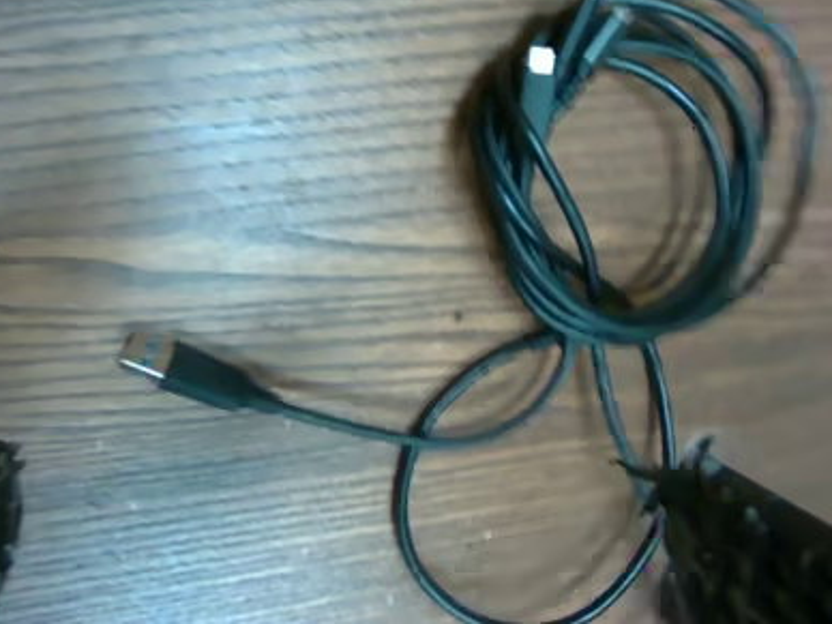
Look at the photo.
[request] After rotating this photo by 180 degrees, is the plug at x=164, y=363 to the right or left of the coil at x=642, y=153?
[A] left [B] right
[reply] [B]
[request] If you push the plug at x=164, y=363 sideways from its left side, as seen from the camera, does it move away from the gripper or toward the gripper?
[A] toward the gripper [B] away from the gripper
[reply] [A]
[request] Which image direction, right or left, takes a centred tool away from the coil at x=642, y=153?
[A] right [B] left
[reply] [B]
